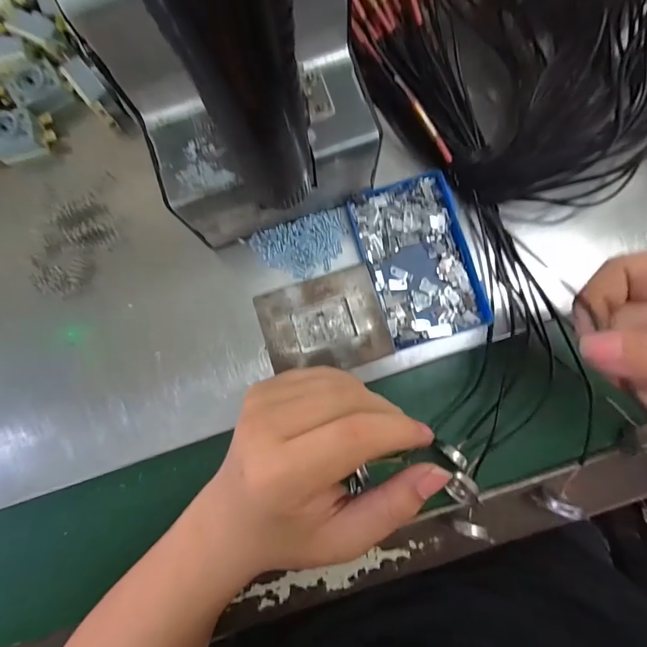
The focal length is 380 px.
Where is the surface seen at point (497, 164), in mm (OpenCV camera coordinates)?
(116, -106, 255)

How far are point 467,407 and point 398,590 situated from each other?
143 mm

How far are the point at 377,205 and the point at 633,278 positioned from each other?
0.16 m

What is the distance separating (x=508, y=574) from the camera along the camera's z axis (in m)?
0.27

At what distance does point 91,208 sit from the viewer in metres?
0.28

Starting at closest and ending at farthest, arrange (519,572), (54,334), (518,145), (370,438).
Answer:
(370,438) < (518,145) < (519,572) < (54,334)

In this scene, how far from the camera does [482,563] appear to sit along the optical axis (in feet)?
0.93

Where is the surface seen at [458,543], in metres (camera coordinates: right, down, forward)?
(0.097, 0.157, 0.273)

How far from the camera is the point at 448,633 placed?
259 mm

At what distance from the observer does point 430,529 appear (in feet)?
0.91

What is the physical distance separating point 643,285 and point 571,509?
16.0cm

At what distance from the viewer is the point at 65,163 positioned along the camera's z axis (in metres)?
0.31

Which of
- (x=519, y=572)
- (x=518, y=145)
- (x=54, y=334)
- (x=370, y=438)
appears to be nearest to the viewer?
(x=370, y=438)

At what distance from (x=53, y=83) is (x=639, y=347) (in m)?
0.41

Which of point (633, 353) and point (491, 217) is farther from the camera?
point (491, 217)

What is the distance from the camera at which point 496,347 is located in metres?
0.27

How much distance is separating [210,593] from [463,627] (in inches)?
7.07

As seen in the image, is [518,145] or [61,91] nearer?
[518,145]

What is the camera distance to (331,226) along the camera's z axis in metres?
0.28

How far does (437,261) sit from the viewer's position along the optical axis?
10.65 inches

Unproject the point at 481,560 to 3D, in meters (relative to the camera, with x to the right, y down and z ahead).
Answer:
(0.118, 0.176, 0.284)

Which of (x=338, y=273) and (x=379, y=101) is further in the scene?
(x=379, y=101)
